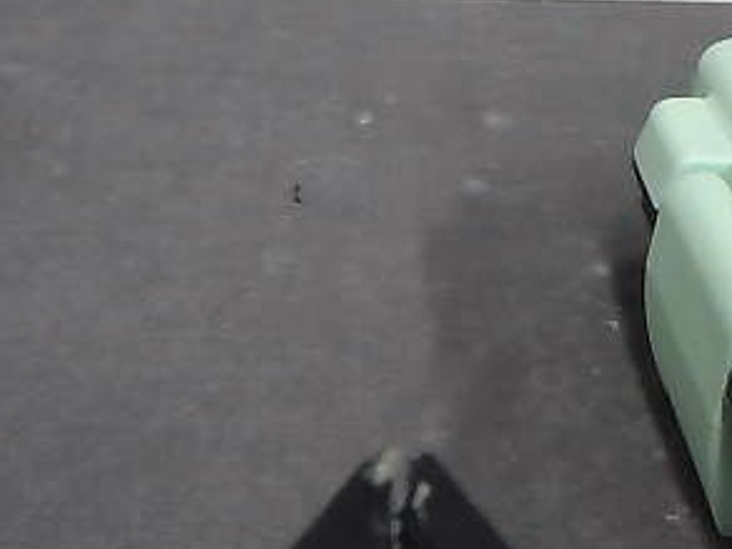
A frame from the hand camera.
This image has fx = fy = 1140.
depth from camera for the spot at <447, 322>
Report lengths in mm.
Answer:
394 mm
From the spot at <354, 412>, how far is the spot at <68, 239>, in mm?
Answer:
150 mm
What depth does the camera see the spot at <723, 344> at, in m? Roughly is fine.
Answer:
0.28 m
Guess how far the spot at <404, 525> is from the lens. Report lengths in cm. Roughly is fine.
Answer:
11 cm
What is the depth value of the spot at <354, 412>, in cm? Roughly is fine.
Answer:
35 cm
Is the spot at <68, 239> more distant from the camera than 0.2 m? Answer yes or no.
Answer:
Yes
